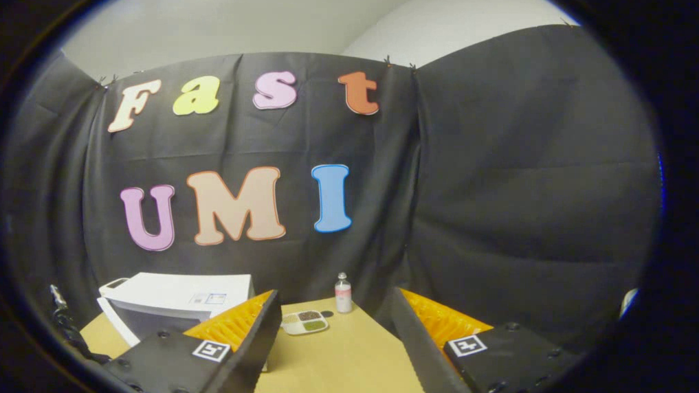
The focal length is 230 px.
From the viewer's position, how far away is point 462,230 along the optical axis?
813mm

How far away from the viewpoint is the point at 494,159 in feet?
2.289

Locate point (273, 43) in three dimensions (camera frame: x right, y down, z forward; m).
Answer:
(-0.818, -1.985, 1.814)

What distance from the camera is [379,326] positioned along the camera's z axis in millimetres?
645

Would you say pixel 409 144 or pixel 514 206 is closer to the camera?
pixel 514 206

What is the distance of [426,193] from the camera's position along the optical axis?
100.7 centimetres

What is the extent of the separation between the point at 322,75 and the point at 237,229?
89.8 cm

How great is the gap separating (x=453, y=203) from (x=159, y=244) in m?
1.251

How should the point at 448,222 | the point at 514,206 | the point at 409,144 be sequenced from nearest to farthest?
1. the point at 514,206
2. the point at 448,222
3. the point at 409,144

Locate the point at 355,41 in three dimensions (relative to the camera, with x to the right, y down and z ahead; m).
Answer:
(0.114, -2.018, 1.939)

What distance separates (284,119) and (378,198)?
0.575m

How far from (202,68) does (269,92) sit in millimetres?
428

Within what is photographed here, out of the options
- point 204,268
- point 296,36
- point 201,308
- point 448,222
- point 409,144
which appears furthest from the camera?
point 296,36

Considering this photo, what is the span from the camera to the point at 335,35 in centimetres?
187.2

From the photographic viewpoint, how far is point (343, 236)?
962 mm

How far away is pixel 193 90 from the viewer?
710 millimetres

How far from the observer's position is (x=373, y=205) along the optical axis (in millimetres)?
981

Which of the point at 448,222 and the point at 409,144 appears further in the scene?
the point at 409,144

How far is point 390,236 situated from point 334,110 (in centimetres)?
73.1

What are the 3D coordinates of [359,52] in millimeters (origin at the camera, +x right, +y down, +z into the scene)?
(136, -1731, 1870)

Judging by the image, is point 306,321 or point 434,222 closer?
point 306,321

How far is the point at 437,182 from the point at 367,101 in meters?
0.553

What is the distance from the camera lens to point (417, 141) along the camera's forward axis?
3.488 ft
